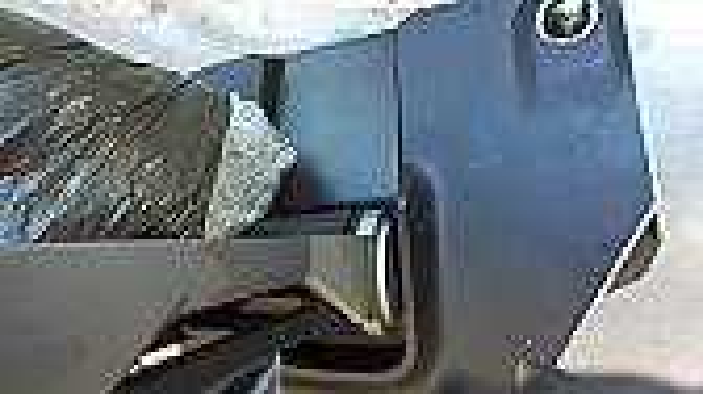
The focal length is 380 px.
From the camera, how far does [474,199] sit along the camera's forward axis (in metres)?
0.391

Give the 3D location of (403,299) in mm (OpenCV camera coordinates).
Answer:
(53, 101, 371)

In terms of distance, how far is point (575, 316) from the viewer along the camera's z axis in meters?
0.342

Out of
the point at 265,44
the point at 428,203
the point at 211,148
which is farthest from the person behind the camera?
the point at 265,44

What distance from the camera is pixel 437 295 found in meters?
0.383

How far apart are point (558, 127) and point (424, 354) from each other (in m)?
0.261

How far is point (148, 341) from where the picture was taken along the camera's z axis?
16.9 centimetres

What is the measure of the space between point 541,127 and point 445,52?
0.448 feet

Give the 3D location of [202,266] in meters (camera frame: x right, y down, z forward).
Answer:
(-0.075, 0.035, 0.193)

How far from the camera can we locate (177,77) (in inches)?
13.29

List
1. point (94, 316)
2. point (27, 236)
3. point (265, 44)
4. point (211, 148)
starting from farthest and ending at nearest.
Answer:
point (265, 44) → point (211, 148) → point (27, 236) → point (94, 316)

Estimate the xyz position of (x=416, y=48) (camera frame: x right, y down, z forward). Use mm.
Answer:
(78, -177, 448)

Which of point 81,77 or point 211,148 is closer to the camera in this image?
point 81,77

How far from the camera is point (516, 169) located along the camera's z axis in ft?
1.255

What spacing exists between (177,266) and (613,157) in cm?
37.5

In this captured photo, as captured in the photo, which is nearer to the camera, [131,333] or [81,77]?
[131,333]

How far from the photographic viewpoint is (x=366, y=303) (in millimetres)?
330

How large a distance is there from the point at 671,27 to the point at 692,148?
0.187 m

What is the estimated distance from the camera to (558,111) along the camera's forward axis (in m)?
0.376

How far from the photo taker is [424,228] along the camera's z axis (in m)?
0.398

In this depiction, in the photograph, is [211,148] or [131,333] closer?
[131,333]

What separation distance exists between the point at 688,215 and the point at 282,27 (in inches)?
31.87

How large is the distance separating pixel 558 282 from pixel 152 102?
39.1cm
